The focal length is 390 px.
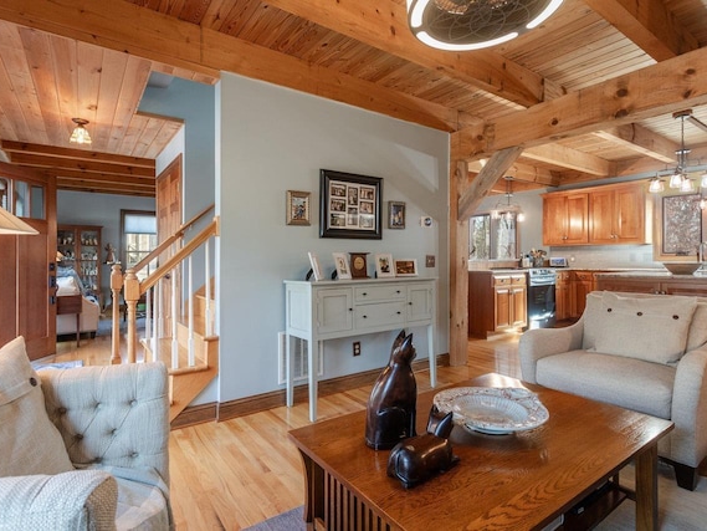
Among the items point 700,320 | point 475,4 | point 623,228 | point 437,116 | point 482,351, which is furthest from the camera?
point 623,228

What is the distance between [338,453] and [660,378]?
5.98ft

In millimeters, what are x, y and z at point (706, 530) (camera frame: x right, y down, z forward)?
(1422, 1069, 1636)

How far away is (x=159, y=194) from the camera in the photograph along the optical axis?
16.4 ft

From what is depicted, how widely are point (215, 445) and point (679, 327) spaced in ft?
9.16

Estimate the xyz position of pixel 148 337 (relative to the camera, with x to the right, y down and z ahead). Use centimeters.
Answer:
(-185, 65, 347)

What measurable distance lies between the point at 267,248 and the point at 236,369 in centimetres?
91

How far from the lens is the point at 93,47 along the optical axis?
2.20 m

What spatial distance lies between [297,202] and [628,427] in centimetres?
238

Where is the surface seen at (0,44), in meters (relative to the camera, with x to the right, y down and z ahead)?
(-2.01, -1.26, 2.15)

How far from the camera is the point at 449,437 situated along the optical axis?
1.31 metres

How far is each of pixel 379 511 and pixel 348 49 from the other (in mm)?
3027

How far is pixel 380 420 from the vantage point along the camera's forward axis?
1.31 meters

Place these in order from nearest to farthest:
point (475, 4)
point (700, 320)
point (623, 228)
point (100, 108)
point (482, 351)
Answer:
point (475, 4) < point (700, 320) < point (100, 108) < point (482, 351) < point (623, 228)

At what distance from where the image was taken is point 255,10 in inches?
97.9

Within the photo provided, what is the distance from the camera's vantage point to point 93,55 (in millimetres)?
2270

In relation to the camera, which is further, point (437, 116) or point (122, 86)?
point (437, 116)

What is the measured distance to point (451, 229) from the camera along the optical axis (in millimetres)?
4119

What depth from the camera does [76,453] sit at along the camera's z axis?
4.06ft

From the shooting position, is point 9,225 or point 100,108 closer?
point 9,225

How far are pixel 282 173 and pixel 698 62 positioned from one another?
9.32 ft

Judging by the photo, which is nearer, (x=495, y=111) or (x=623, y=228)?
(x=495, y=111)

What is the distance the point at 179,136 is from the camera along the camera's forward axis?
157 inches
